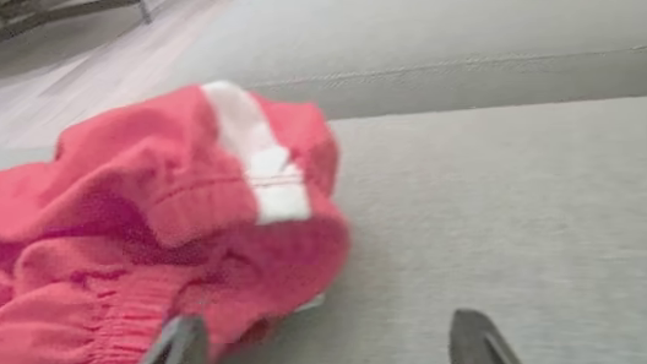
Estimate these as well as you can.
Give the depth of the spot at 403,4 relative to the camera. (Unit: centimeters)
Approximately 63.1cm.
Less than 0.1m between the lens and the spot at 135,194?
No
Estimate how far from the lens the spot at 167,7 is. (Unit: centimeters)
Its depth is about 252.6cm.
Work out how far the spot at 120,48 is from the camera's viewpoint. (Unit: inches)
Depth: 84.8in.
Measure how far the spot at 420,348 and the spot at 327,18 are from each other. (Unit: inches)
That's roughly 19.6in.
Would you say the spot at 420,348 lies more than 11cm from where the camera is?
Yes
